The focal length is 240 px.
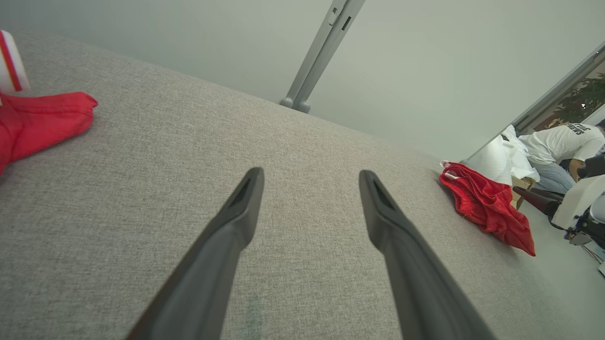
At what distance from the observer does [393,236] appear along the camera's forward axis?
7.9cm

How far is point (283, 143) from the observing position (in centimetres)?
28.5

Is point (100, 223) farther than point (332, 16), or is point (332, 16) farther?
point (332, 16)

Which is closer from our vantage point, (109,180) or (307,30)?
(109,180)

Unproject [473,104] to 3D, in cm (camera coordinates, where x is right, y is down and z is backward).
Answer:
(60.4, -23.2, -82.1)

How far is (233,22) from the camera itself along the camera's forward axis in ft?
1.569

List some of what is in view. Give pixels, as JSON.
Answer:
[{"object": "person", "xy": [563, 142]}]

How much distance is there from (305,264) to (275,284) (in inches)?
1.22

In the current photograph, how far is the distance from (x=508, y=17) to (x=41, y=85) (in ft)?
3.110

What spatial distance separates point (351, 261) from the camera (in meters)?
0.215

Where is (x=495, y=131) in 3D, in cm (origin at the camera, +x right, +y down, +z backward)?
(79.7, -16.1, -96.0)

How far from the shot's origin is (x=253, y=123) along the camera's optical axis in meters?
0.285

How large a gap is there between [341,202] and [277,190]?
76 millimetres

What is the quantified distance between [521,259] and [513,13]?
0.644 meters

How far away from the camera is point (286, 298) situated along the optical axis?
6.61 inches

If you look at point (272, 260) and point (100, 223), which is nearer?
point (100, 223)

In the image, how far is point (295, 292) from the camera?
17.4cm

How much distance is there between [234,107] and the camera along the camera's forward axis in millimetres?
294
